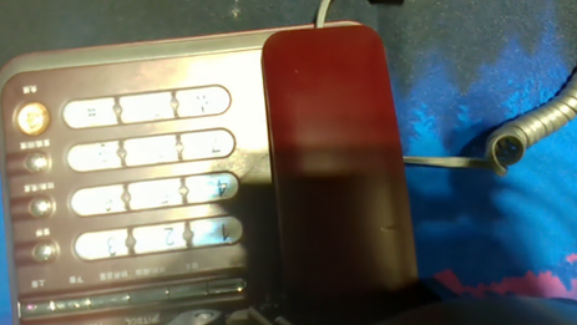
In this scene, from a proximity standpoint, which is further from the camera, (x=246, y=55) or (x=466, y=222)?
(x=466, y=222)

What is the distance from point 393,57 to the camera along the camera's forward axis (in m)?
0.27

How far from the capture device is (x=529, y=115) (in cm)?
27.0

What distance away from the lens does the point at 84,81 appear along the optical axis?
233 mm

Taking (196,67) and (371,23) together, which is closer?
(196,67)

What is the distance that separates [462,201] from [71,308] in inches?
7.39

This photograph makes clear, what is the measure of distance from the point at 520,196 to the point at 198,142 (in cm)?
16.1

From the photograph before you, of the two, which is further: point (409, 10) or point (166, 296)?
point (409, 10)

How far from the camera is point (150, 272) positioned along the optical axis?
232mm

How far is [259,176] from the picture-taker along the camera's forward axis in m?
0.24

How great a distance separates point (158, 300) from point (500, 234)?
0.17m

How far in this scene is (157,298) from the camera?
0.760ft

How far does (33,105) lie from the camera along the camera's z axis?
9.12 inches

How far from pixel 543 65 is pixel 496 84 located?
2.4 centimetres

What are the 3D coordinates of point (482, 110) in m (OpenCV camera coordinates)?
(0.094, -0.025, 0.279)

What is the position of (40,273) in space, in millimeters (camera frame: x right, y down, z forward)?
(-103, 46, 229)

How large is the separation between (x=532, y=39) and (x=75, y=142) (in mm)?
216

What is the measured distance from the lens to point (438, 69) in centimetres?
27.5

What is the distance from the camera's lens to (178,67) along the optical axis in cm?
23.8

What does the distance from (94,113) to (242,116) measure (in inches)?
2.46

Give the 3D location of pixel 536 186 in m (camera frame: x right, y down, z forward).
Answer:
(0.121, 0.012, 0.285)
